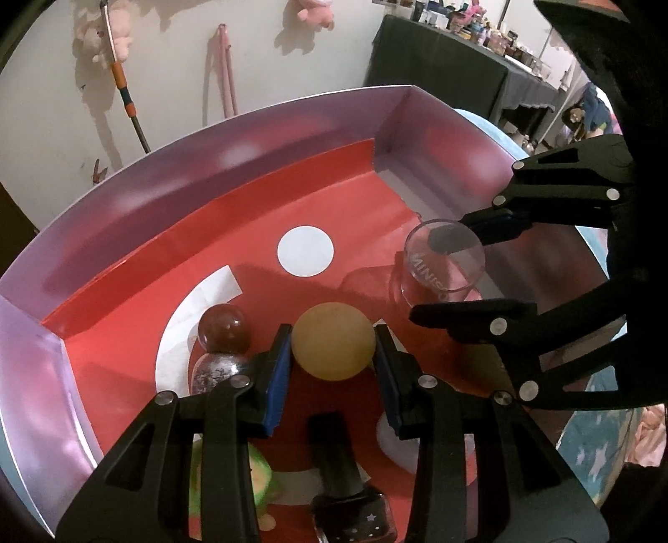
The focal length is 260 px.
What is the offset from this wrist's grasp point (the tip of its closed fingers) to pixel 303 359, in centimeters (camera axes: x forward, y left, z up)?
(-2.7, 1.2, -0.4)

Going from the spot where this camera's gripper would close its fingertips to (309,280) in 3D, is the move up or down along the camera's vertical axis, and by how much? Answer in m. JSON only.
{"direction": "up", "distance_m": 0.027}

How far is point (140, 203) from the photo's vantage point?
0.330 feet

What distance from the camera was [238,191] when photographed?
0.130 m

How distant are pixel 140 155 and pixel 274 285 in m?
1.088

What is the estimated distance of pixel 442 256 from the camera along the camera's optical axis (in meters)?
0.106

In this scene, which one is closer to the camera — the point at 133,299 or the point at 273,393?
the point at 273,393

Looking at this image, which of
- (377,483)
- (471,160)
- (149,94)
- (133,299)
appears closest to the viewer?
(377,483)

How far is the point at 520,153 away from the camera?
0.858ft

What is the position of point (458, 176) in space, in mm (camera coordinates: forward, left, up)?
(159, -90, 64)

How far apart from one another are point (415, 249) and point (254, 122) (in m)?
0.100

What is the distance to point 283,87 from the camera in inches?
36.87

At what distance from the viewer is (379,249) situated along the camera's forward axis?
0.503 feet

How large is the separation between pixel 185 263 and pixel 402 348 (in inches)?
5.15

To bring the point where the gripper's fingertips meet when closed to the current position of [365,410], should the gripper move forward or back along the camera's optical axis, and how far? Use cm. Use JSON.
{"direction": "back", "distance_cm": 1.8}

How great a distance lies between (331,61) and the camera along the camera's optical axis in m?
0.938

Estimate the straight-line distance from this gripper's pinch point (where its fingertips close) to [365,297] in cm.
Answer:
2.8

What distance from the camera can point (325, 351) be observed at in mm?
106

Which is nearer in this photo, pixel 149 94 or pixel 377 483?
pixel 377 483

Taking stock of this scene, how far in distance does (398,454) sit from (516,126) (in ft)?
7.325

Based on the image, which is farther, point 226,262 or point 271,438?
point 226,262

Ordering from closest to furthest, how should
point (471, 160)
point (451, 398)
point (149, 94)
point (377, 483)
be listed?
point (451, 398)
point (377, 483)
point (471, 160)
point (149, 94)

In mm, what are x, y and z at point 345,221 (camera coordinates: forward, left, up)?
(159, -8, 28)

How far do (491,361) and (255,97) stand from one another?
119.0cm

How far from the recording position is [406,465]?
8.5 centimetres

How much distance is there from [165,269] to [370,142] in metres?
0.153

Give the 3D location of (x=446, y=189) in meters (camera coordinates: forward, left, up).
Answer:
(0.174, -0.086, 0.058)
